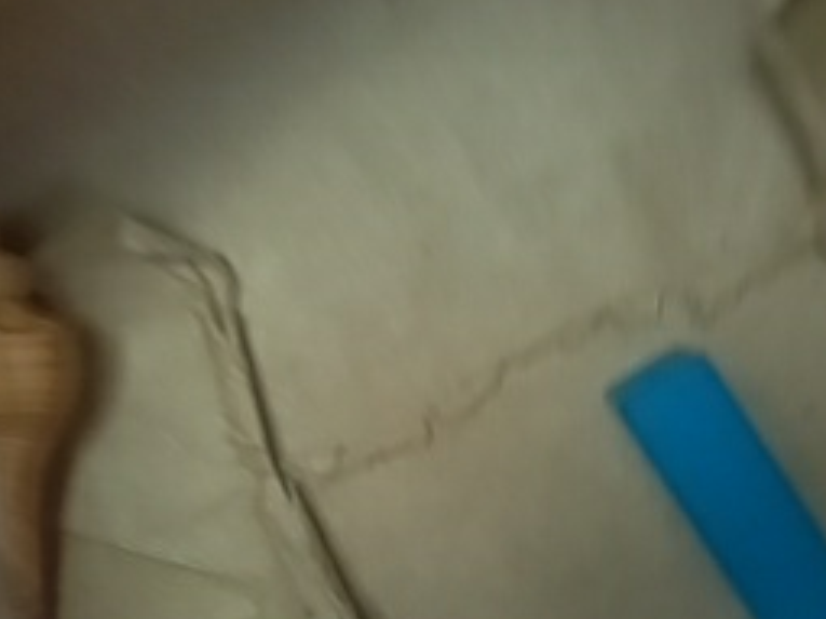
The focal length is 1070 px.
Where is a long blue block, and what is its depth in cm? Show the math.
Position in the image: (678, 409)
Endpoints: (720, 569), (809, 510)
Apparent span = √((809 - 720)² + (569 - 510)²) = 107 px
Actual span ≈ 1.7 cm
Distance from the camera = focal length × actual span / apparent span = 1070 × 1.7 / 107 = 17.0 cm
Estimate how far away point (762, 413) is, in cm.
17.7
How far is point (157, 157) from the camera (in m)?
0.184
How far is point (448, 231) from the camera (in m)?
0.181
